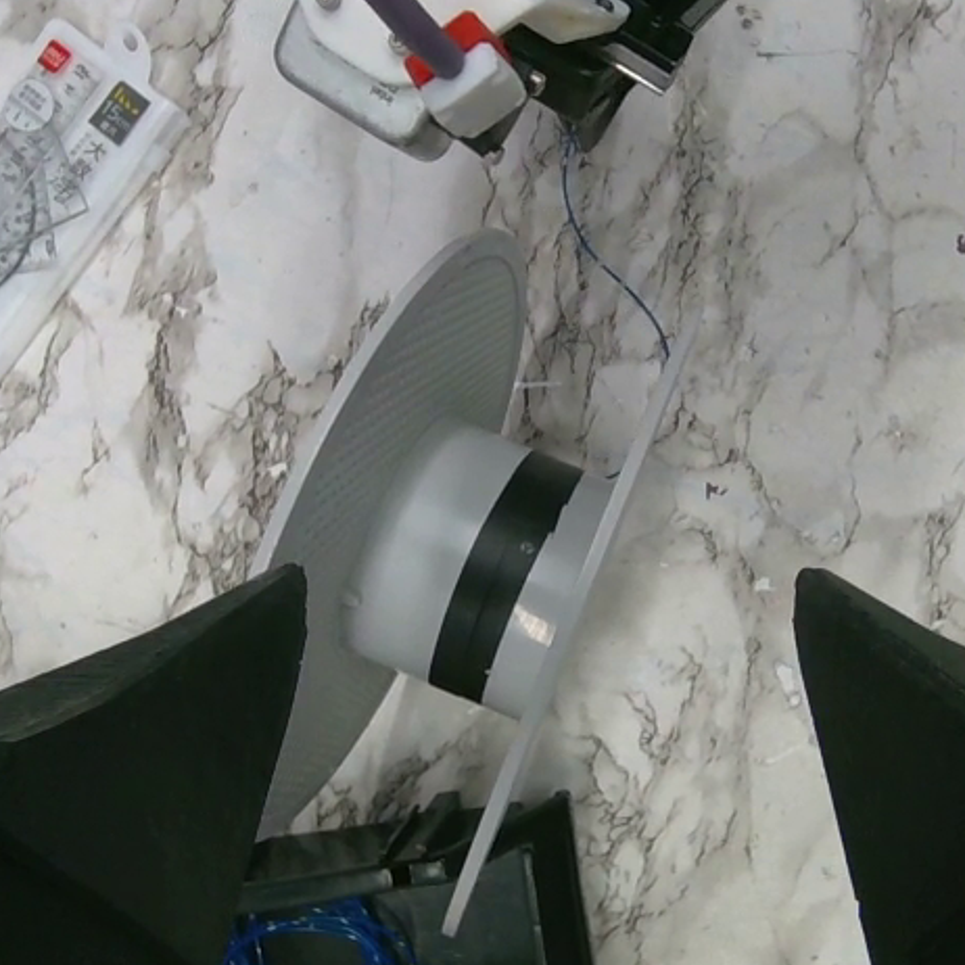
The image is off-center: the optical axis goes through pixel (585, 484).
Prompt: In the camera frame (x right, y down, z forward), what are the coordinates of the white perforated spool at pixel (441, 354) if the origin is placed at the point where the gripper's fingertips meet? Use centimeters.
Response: (-3.3, -5.5, 7.8)

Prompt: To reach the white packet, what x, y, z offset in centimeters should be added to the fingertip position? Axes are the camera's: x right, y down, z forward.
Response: (-26.3, -13.9, 23.0)

